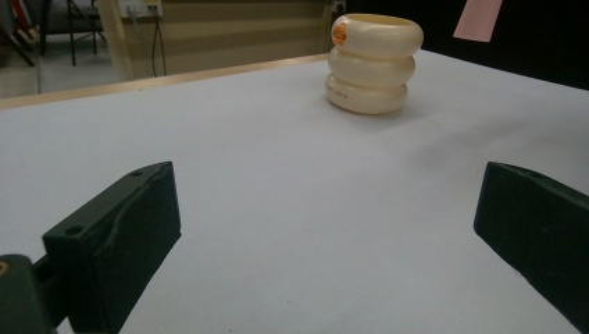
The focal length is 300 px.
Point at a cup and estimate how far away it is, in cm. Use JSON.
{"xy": [377, 39], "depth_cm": 31.0}
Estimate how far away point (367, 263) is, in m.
0.182
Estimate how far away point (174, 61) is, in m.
1.482
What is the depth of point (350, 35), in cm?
32.0
